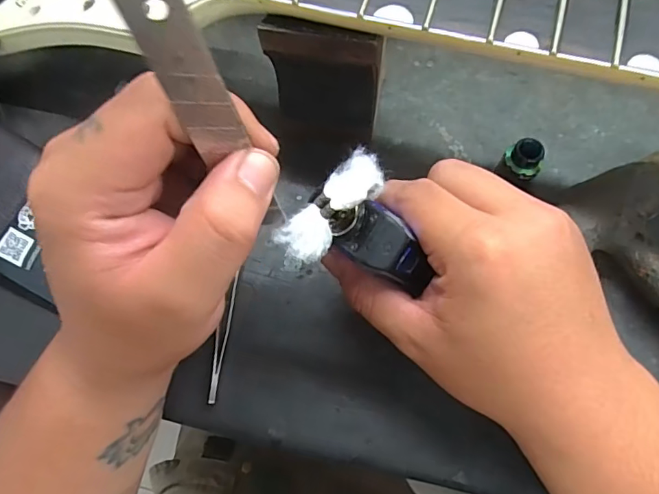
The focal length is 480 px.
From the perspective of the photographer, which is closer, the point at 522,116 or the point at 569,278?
the point at 569,278

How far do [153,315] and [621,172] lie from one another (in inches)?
10.52

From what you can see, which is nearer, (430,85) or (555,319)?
(555,319)

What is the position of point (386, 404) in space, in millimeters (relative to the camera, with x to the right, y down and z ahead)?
(32, 87, 265)

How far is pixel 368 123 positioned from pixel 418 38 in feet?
0.28

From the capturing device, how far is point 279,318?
0.28m

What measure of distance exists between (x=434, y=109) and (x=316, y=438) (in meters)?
0.23

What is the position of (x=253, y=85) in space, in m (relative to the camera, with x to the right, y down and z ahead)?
(-0.055, -0.118, 0.350)

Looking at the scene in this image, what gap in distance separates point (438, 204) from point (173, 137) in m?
0.11

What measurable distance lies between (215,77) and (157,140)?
0.087 ft

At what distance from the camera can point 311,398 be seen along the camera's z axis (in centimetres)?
27.3

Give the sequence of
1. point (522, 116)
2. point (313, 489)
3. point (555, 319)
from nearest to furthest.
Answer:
point (555, 319) < point (522, 116) < point (313, 489)

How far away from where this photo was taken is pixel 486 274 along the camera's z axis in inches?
7.39

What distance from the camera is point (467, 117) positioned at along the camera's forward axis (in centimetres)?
33.3

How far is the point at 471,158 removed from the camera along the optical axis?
32.0 centimetres

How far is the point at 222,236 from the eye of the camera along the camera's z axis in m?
0.15

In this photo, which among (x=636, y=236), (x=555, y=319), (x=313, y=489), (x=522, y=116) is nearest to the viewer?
(x=555, y=319)

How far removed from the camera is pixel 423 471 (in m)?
0.26

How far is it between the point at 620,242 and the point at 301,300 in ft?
0.60

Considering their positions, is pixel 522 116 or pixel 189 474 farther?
pixel 189 474

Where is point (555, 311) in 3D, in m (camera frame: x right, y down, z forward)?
(0.092, 0.026, 0.194)

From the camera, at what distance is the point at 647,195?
0.27 m

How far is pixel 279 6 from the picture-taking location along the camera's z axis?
236 millimetres
